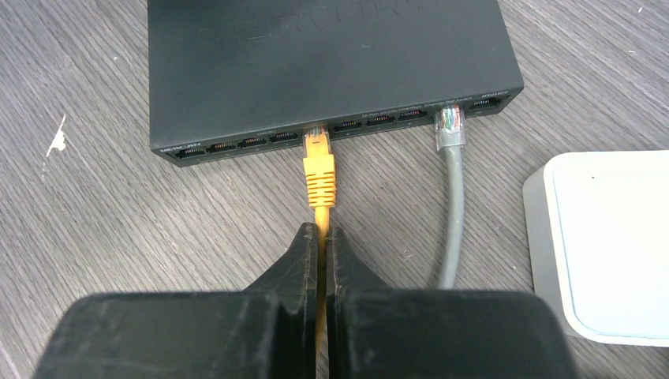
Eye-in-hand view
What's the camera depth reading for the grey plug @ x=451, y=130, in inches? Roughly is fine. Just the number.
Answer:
6
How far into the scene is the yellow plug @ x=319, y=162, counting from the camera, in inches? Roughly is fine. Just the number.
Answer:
6
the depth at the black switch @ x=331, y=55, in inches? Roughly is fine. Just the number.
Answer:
6
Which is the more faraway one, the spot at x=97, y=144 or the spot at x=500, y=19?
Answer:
spot at x=97, y=144
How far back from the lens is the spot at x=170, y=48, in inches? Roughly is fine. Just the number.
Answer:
6
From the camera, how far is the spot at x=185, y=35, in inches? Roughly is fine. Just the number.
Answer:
6
